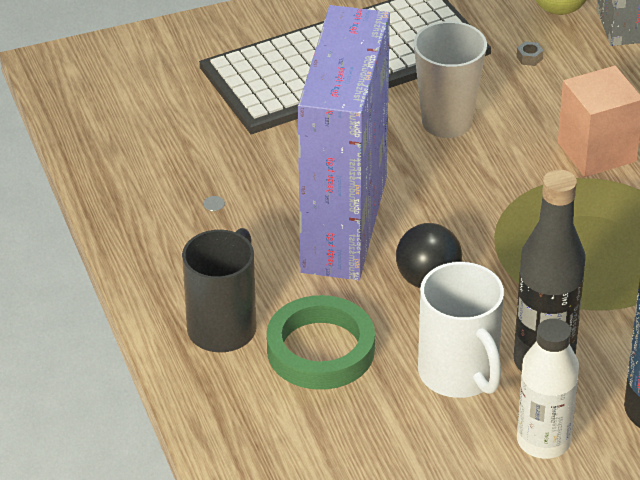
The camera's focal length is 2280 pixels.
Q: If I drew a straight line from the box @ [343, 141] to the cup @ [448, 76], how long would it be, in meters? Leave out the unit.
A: 0.25
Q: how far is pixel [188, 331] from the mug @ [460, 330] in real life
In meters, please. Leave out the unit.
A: 0.29
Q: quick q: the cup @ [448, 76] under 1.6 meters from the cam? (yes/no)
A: No
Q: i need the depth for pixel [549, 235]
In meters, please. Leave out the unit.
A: 2.09
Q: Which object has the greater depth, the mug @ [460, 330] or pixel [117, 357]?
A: pixel [117, 357]
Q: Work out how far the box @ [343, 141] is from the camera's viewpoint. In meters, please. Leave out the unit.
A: 2.18
